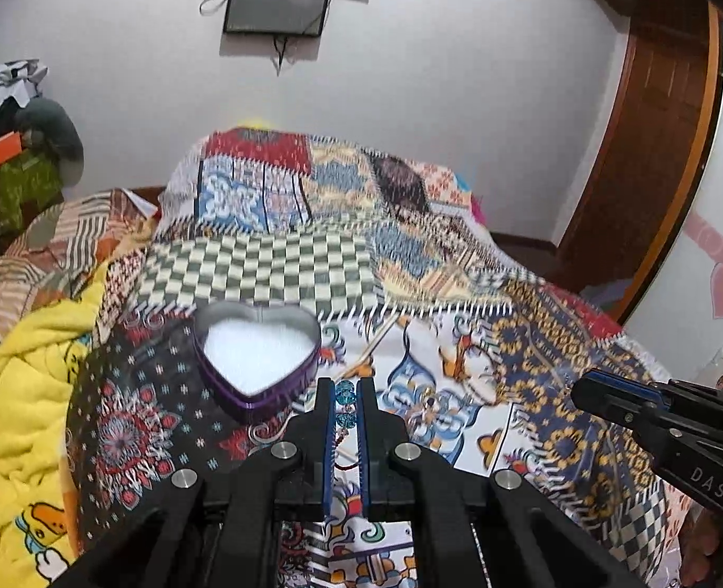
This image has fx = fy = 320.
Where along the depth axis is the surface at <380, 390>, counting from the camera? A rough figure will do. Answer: 25 cm.
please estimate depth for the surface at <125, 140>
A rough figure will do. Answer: 105 cm.
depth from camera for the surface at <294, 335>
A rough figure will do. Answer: 25 cm.
